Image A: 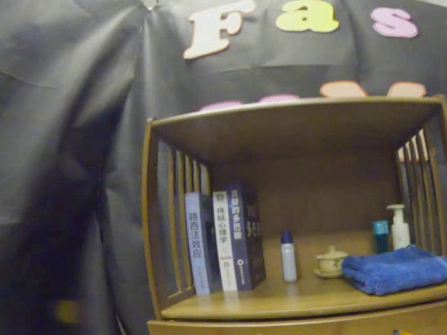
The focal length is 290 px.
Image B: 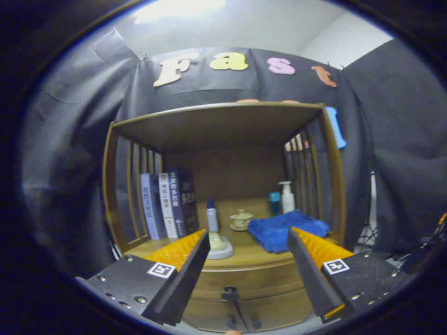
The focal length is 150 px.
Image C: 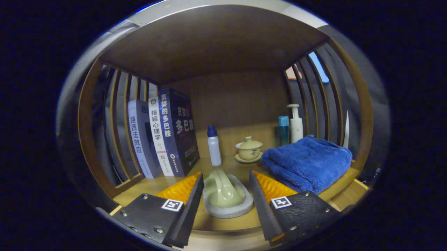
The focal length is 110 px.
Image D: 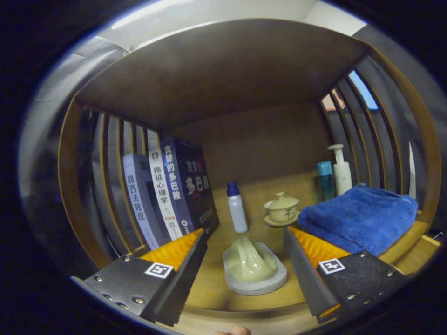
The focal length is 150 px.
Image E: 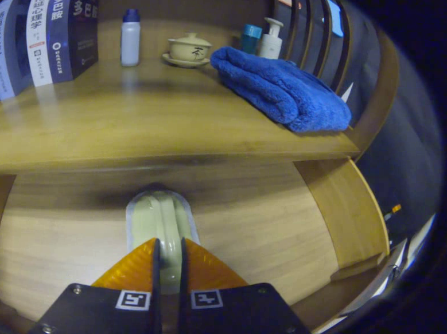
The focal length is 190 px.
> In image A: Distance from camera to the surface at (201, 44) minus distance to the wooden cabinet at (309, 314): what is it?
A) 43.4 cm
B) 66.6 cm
B) 66.6 cm
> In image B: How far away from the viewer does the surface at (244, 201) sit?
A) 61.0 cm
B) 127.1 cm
A) 61.0 cm
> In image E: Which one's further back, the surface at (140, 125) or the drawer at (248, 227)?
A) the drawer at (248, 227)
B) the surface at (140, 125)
A) the drawer at (248, 227)
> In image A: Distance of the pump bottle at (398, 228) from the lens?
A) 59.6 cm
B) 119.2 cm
A) 59.6 cm
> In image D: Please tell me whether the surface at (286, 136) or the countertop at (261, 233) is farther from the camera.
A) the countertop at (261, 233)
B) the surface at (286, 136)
B) the surface at (286, 136)
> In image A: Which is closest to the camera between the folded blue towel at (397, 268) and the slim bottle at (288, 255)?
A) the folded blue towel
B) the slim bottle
A) the folded blue towel
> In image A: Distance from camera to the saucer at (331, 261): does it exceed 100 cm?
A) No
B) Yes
A) No
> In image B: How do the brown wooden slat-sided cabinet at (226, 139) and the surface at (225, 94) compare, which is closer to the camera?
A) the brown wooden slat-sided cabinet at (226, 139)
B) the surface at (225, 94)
A) the brown wooden slat-sided cabinet at (226, 139)
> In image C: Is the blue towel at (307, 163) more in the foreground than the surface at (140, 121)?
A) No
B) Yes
B) Yes
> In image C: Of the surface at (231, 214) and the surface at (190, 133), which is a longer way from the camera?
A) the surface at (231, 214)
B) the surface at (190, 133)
B) the surface at (190, 133)
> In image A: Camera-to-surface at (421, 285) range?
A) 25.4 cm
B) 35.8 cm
B) 35.8 cm
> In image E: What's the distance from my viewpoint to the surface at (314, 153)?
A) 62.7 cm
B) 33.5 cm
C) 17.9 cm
C) 17.9 cm
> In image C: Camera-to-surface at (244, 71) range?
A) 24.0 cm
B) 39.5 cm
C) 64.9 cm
B) 39.5 cm
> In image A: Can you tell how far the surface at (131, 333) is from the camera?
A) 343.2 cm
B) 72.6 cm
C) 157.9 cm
B) 72.6 cm
